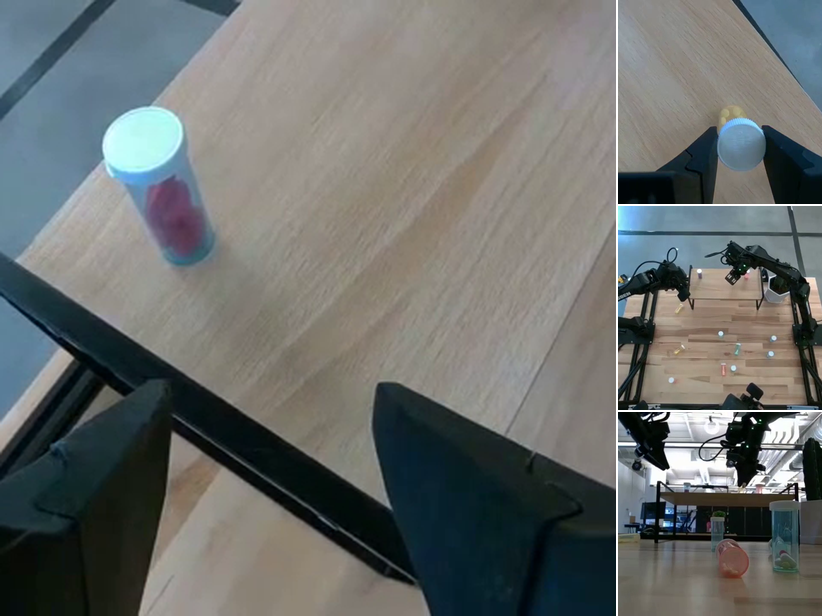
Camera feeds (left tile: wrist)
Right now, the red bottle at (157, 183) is 3.7 in from the gripper tips.
